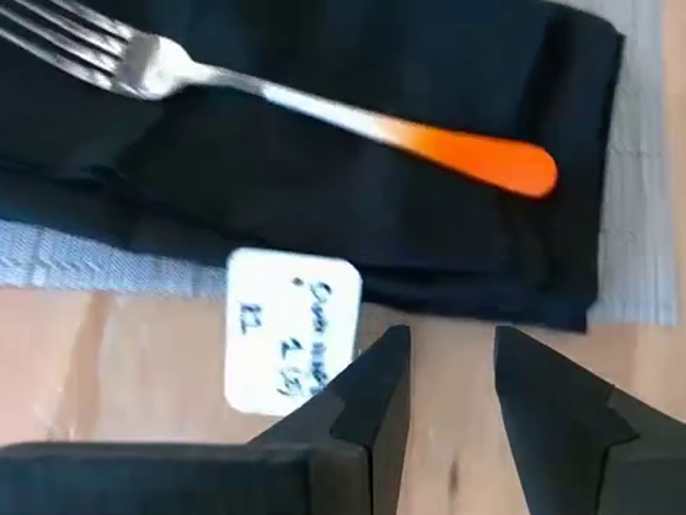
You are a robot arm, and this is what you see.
Prompt: Gripper needs to face the fork @ column 132, row 63. What's the shift across and up/down?
a. 9.4 cm to the right, then 6.5 cm up
b. 9.4 cm to the right, then 6.5 cm down
c. 9.4 cm to the left, then 6.5 cm down
d. 9.4 cm to the left, then 6.5 cm up
Response: d

Prompt: how far ahead of the gripper tips is the fork @ column 132, row 63 along its axis
a. 20.3 cm
b. 8.7 cm
c. 13.3 cm
d. 5.6 cm
Response: d

